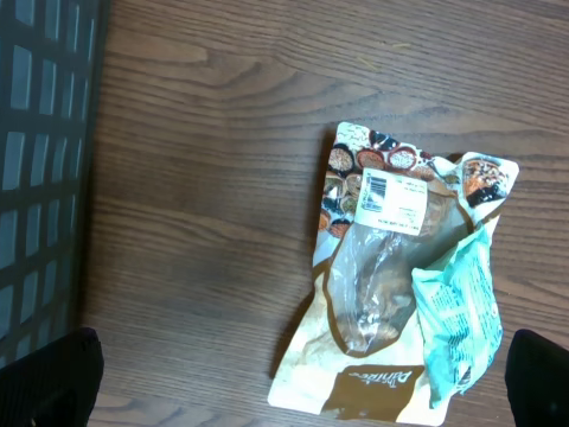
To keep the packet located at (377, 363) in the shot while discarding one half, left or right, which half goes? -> left
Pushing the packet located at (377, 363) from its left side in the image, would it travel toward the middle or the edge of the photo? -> the edge
